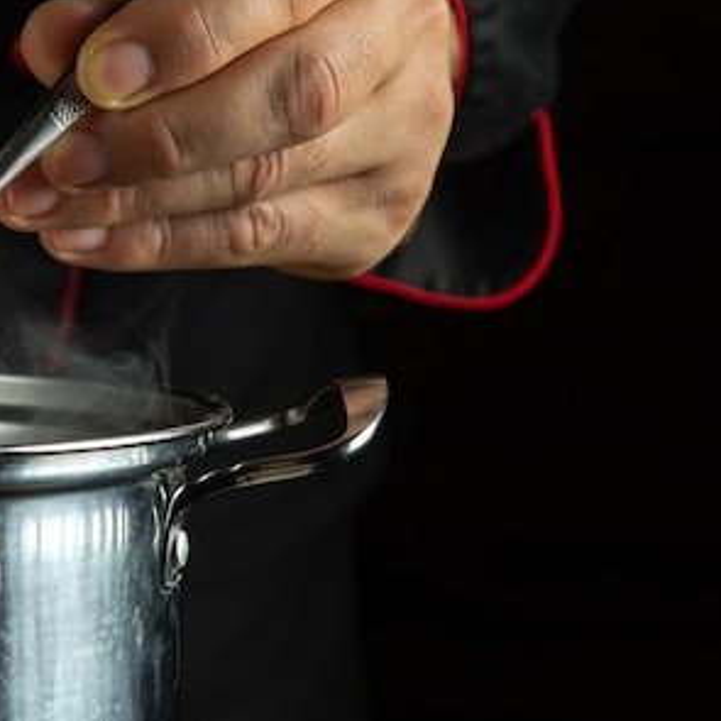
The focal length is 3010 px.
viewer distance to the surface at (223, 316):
96.2 cm
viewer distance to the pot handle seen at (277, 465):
65.1 cm
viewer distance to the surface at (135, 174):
69.9 cm
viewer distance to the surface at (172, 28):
66.9 cm
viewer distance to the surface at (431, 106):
77.7 cm
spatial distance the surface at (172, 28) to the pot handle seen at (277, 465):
10.0 cm
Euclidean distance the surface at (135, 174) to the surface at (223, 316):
26.8 cm
